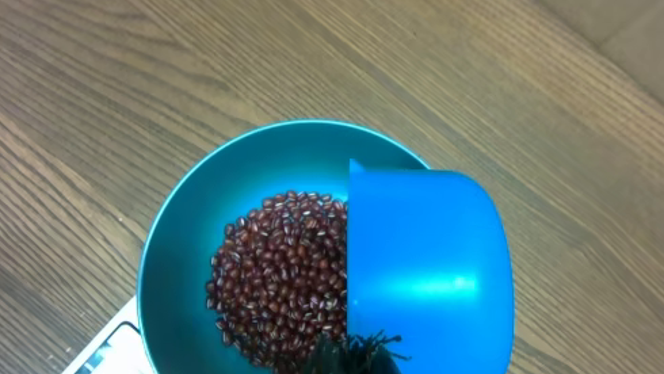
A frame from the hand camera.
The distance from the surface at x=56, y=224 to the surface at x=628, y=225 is 0.43 m.
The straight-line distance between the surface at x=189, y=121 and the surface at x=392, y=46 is 0.17 m.
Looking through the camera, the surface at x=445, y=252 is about 0.12 m away.
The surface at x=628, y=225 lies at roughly 0.35 m from the camera.
